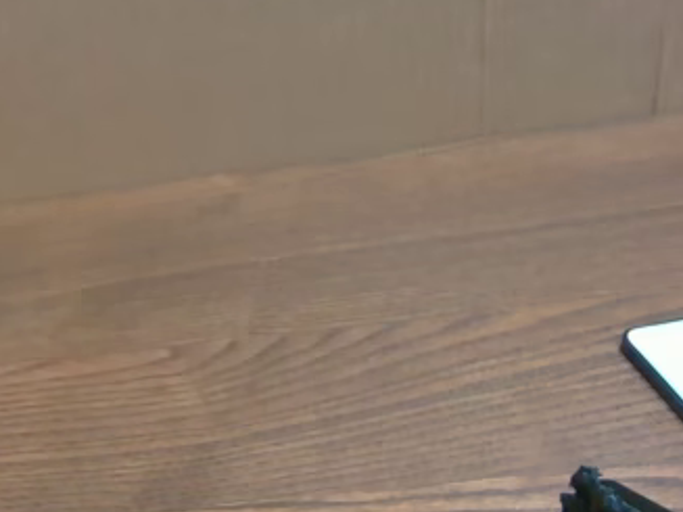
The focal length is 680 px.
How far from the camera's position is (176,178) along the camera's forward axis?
2.005 ft

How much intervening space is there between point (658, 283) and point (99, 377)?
0.323m

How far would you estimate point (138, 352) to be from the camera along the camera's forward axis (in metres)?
0.394

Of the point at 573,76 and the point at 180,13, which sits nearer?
the point at 180,13

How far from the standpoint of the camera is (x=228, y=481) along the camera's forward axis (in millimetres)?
306

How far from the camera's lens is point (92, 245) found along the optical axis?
0.516 meters

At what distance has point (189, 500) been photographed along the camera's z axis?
298 mm

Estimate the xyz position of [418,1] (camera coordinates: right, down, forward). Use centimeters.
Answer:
(6.0, -20.4, 56.0)

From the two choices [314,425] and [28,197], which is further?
[28,197]

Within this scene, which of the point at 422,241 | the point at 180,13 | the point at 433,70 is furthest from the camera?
the point at 433,70

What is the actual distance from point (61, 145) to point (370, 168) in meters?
0.275

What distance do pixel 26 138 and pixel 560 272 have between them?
45.3 cm

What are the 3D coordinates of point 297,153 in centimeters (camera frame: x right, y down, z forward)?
(-4.1, -9.2, 61.3)

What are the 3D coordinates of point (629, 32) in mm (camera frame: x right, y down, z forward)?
(233, -183, 593)

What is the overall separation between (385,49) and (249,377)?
328 millimetres

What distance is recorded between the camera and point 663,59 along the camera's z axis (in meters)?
0.607

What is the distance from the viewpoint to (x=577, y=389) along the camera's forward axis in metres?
0.340

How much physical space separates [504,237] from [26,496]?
0.328m

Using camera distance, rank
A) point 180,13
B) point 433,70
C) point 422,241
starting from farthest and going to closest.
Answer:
point 433,70 → point 180,13 → point 422,241

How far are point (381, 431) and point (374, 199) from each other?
24.0 cm

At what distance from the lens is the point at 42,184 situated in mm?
601

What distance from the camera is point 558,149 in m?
0.571

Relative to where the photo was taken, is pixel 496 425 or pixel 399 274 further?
pixel 399 274
